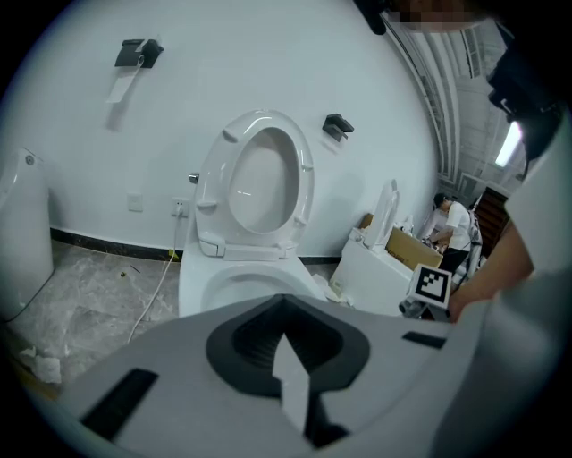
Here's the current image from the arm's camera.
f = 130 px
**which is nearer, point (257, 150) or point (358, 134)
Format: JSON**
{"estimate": "point (257, 150)"}

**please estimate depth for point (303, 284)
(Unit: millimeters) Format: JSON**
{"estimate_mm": 391}

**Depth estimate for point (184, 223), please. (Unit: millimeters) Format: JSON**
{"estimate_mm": 640}

